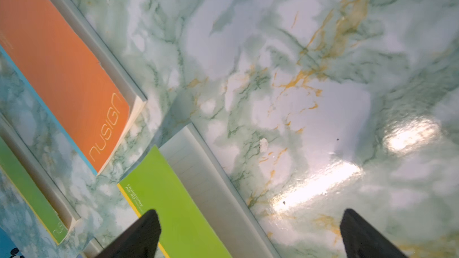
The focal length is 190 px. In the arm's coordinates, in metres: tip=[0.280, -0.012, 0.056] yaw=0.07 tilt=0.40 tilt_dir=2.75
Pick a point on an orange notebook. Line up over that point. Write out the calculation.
Orange notebook: at (58, 73)
Spot straight below the gripper: (267, 167)
Offset right in the image ≈ -0.224 m
Offset up in the image ≈ 0.056 m
Image right, in the arm's axes = (cos(yaw), sin(yaw)) = (cos(0.07), sin(0.07)) = (0.998, 0.070)
Image up, in the arm's axes = (-sin(yaw), cos(yaw)) = (-0.070, 0.998)
Move = offset right × image right + offset up × image up = -0.224 × (0.998, 0.070) + 0.056 × (-0.070, 0.998) = (-0.227, 0.040) m
Goal = tip + move = (0.280, -0.012) + (-0.227, 0.040) = (0.053, 0.028) m
Length of the move = √((-0.227)² + 0.040²) = 0.230 m
Lined up already (within 0.02 m)? 0.230 ≥ 0.02, so no
